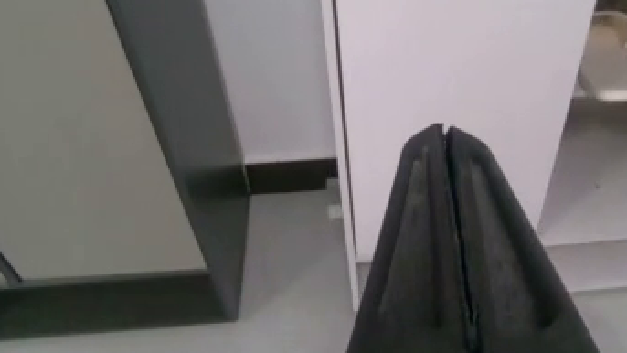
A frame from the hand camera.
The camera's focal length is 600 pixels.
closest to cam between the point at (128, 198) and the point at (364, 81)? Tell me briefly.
The point at (364, 81), it seems.
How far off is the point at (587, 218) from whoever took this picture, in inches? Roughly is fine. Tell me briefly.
30 inches from the camera.
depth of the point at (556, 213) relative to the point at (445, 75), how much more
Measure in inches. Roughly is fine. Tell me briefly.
Around 9 inches deeper.
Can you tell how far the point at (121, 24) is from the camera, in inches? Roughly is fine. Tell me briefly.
Maybe 21 inches.
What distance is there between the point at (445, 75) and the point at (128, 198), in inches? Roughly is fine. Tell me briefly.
Just about 15 inches.
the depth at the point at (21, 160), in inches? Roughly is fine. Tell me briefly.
26 inches.
